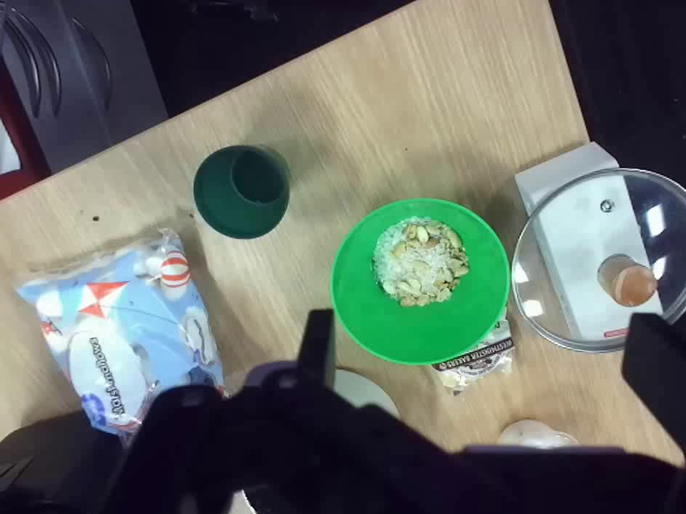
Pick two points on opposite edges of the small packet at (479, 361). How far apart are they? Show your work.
Actual size ≈ 8.5 cm
Edges: (446, 386), (511, 338)
Size in the image = √((511 − 446)² + (386 − 338)²) = 81 px
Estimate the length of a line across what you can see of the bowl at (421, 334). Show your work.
Actual size ≈ 16.0 cm
Edges: (331, 281), (509, 281)
Size in the image = 509 − 331 = 178 px
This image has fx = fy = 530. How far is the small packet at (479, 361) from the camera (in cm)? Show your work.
Depth = focal length × actual size ÷ size in the image = 530 × 8.5 ÷ 81 = 55.6 cm
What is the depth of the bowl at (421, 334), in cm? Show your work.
Depth = focal length × actual size ÷ size in the image = 530 × 16.0 ÷ 178 = 47.6 cm
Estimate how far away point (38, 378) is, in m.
0.570
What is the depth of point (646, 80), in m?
1.320
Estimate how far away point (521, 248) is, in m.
0.528
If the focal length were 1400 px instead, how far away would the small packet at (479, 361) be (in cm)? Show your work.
Depth = focal length × actual size ÷ size in the image = 1400 × 8.5 ÷ 81 = 146.9 cm
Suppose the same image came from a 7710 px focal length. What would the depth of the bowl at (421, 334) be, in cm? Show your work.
Depth = focal length × actual size ÷ size in the image = 7710 × 16.0 ÷ 178 = 693.0 cm
